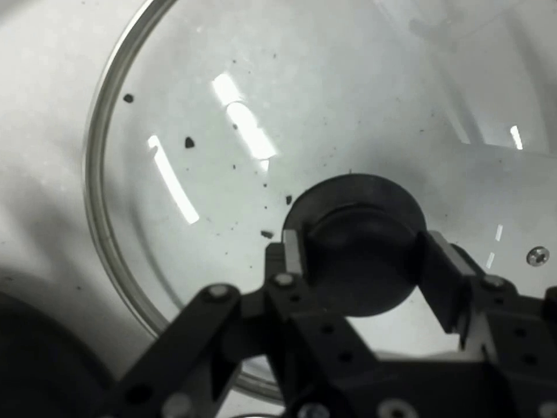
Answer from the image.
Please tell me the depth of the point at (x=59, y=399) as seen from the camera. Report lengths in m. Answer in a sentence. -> The depth of the point at (x=59, y=399) is 0.223 m.
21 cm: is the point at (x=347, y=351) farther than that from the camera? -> no
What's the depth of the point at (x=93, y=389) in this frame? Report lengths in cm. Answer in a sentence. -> From the viewpoint of this photo, the point at (x=93, y=389) is 24.5 cm away.
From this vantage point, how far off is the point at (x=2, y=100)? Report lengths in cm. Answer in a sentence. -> Along the camera's viewing axis, the point at (x=2, y=100) is 23.2 cm out.
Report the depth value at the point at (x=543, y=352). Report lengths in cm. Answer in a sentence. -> The depth of the point at (x=543, y=352) is 9.0 cm.
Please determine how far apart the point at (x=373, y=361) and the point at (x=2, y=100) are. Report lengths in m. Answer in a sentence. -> The real-world distance between the point at (x=373, y=361) and the point at (x=2, y=100) is approximately 0.239 m.
